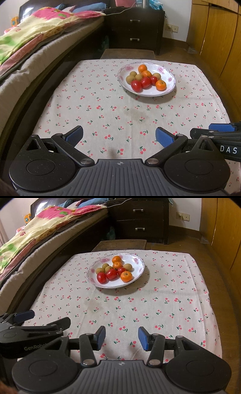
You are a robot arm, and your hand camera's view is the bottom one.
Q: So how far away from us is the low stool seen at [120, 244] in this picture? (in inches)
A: 20.7
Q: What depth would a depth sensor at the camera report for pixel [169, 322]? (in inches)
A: 9.4
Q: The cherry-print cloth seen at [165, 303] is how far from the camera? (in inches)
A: 10.6
